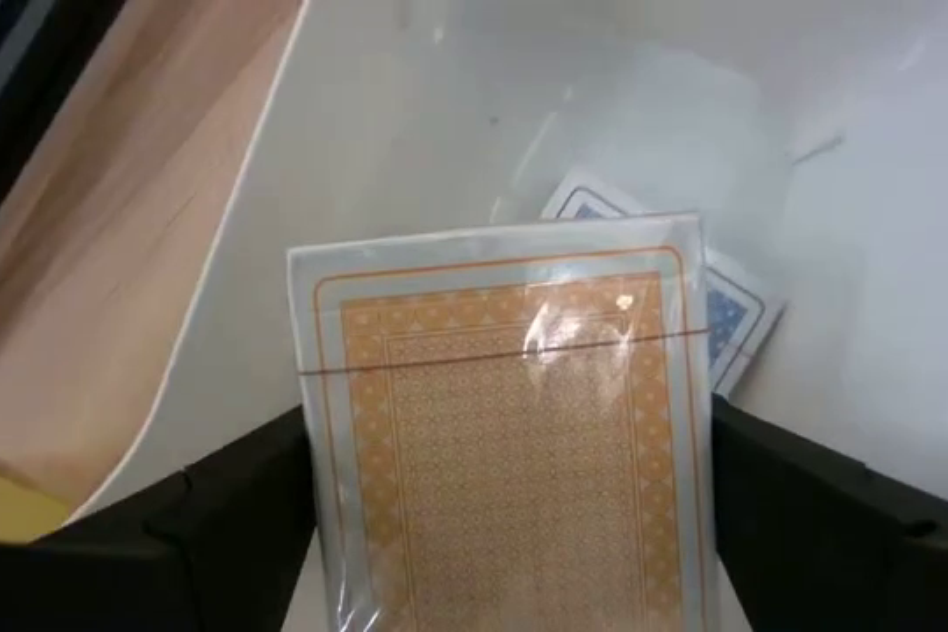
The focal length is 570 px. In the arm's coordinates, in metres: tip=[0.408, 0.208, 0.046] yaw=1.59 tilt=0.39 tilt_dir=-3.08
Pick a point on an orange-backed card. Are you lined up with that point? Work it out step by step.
Orange-backed card: pixel (511, 446)
Spot straight below the gripper: (505, 420)
Offset right in the picture ≈ 0.000 m
Offset up in the picture ≈ -0.001 m
Picture right, in the arm's axes = (cos(yaw), sin(yaw)) = (cos(1.59), sin(1.59)) = (-0.019, 1.000)
Picture up, in the arm's axes = (-sin(yaw), cos(yaw)) = (-1.000, -0.019)
Move = offset right · picture right + offset up · picture up = 0.000 · (-0.019, 1.000) + (-0.001) · (-1.000, -0.019) = (0.001, 0.000) m
New position = tip + move = (0.408, 0.208) + (0.001, 0.000) = (0.409, 0.208) m
Length of the move = √(0.001² + 0.000²) = 0.001 m
Lined up (within 0.02 m)? 0.001 < 0.02, so yes
